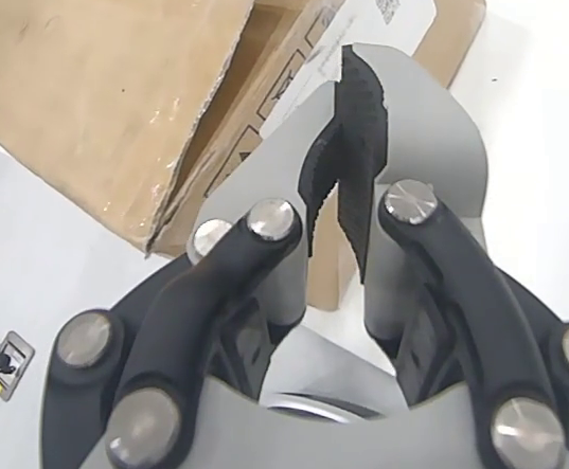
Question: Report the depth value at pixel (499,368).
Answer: 7 centimeters

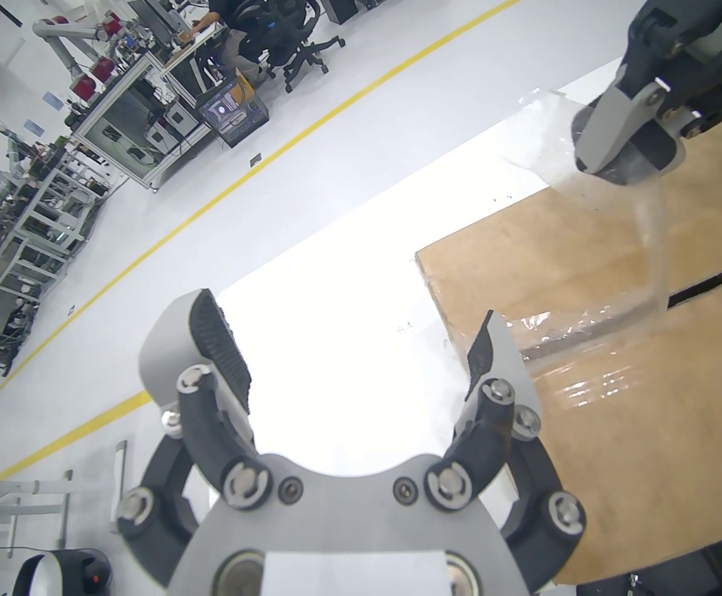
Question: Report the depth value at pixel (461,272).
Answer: 22 centimeters

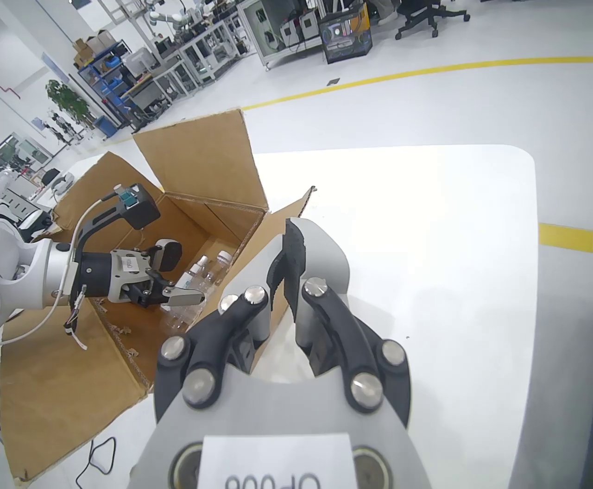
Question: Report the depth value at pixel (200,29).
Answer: 409 centimeters

